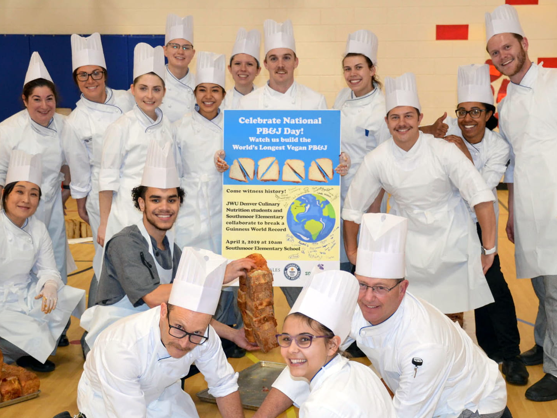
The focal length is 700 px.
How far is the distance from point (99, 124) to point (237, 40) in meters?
1.09

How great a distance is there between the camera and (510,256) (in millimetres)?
6839

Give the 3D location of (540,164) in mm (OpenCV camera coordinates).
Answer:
(1409, -238, 3764)

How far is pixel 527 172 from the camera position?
12.5 ft

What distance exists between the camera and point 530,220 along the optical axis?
151 inches

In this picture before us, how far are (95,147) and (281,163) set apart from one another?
1388 millimetres

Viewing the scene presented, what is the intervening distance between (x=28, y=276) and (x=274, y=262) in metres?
1.52

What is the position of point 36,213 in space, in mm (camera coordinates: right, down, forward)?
(-1567, 26, 4550)

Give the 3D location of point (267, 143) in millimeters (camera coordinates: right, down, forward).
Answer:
(-61, -377, 4039)

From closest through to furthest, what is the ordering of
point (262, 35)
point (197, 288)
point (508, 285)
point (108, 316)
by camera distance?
point (197, 288), point (108, 316), point (508, 285), point (262, 35)

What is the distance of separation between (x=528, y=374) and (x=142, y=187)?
92.2 inches

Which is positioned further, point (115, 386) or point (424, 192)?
point (424, 192)

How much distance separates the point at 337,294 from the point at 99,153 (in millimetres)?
2866

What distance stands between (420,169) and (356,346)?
1.34 meters

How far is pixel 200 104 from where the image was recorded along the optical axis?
4.31 meters

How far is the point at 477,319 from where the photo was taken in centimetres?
416

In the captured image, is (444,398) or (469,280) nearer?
(444,398)

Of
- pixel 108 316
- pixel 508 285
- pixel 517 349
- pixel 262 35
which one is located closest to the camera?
pixel 108 316

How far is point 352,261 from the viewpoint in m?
4.00

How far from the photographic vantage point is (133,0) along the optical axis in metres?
10.2

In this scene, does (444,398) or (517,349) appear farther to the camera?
(517,349)

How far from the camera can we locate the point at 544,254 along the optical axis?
3.78 meters

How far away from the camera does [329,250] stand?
4042mm
